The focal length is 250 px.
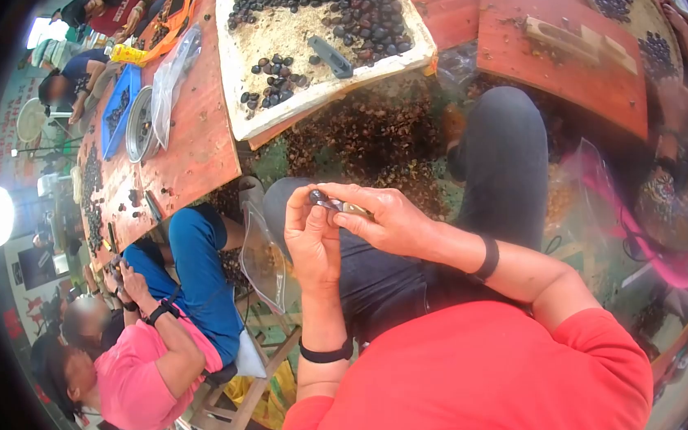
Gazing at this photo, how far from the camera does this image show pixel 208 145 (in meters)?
0.526

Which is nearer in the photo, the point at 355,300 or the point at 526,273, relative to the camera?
the point at 526,273

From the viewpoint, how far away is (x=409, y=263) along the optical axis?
1.596ft

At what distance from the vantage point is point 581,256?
644 mm

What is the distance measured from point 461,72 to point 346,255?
64.1cm

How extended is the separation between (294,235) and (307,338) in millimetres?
164

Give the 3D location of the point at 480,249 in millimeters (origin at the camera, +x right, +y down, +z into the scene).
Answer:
(166, 43, 274)

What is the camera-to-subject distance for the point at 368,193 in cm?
28.0

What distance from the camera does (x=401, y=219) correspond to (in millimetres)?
270

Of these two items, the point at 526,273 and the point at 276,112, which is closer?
the point at 526,273

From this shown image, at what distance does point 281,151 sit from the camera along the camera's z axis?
0.927 meters

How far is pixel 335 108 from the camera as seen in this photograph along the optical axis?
0.823m

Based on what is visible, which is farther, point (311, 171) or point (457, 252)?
point (311, 171)

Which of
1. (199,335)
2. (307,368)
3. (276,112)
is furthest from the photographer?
(199,335)

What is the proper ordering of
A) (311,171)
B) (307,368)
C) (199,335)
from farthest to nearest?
(311,171) > (199,335) > (307,368)

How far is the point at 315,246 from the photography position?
30.7 cm

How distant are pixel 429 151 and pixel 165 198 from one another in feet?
2.736

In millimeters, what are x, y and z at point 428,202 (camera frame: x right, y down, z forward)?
(270, -39, 780)

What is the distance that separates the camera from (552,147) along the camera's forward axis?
630mm

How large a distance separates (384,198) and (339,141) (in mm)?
628

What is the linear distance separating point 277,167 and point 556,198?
98.2cm

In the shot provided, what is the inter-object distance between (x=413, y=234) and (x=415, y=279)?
186 mm

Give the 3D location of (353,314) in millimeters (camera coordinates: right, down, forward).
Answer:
(14, 179, 431)
